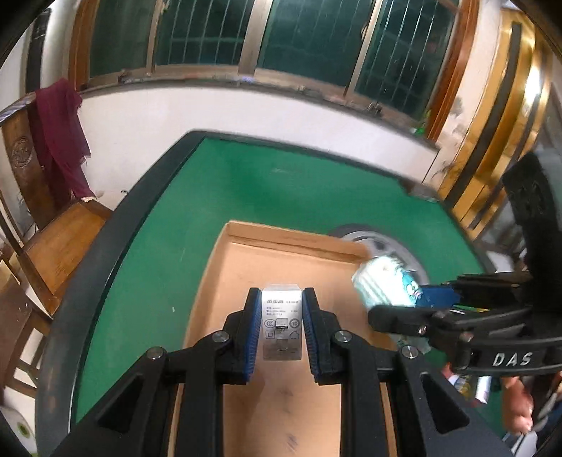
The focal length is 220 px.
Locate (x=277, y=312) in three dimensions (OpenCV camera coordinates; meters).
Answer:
(-0.002, 0.045, 0.112)

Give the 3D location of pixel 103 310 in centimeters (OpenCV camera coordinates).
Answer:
(-20.2, 9.1, 17.6)

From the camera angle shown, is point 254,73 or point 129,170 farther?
point 129,170

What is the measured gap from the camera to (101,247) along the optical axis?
227 millimetres

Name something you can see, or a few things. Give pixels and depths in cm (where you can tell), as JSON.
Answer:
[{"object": "dark red cloth", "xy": [61, 139]}, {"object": "barred window", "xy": [268, 32]}, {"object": "wooden chair", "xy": [58, 243]}, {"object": "shallow open brown cardboard box", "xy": [282, 253], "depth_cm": 29.7}]

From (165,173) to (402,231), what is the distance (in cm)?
50.4

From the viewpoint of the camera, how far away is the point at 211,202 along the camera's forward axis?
35.2cm

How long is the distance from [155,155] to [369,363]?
149.2 centimetres

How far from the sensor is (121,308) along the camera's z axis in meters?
0.186

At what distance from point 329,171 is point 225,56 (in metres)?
1.109

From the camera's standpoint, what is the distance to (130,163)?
1192 mm

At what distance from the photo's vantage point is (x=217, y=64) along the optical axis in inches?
40.27

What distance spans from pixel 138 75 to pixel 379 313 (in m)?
1.580

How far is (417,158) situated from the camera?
1287 mm

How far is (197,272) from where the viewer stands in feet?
0.819

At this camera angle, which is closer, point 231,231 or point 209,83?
point 231,231

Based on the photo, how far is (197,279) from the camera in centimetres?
24.3

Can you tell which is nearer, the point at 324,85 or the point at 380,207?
the point at 380,207
